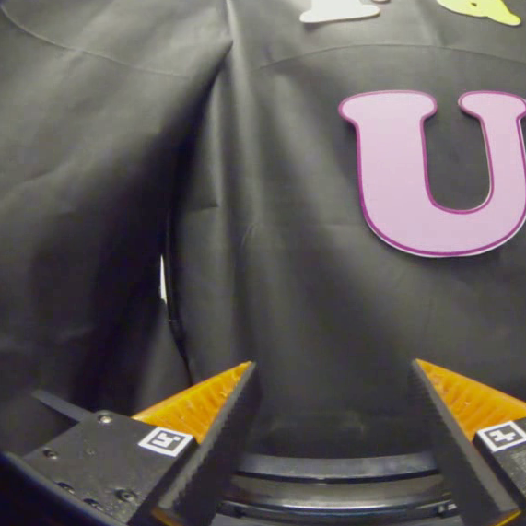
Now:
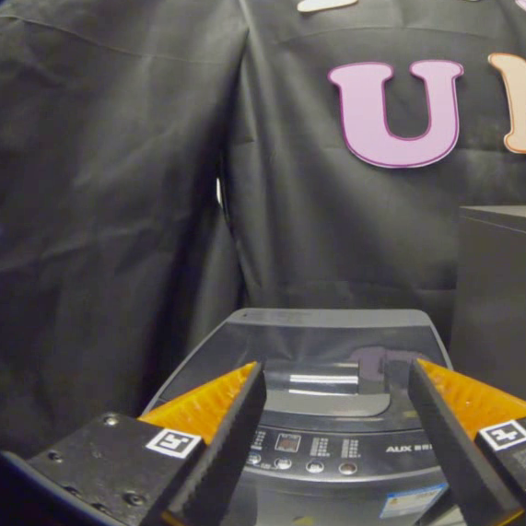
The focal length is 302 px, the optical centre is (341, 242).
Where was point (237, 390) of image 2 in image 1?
on the gripper
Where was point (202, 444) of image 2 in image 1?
on the gripper
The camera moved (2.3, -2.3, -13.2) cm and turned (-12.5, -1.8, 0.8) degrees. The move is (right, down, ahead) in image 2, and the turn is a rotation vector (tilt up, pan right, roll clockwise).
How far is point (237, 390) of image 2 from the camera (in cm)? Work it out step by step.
In image 1: it moves with the camera, so can't triangulate
Estimated depth ≈ 11.5 cm
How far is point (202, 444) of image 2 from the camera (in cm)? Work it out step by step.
In image 1: it moves with the camera, so can't triangulate
Estimated depth ≈ 6.5 cm
